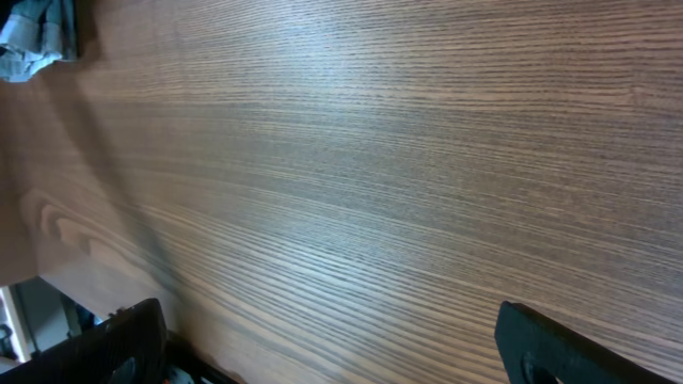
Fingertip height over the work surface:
161 mm
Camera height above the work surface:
229 mm
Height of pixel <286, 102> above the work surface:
0 mm
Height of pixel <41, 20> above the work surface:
43 mm
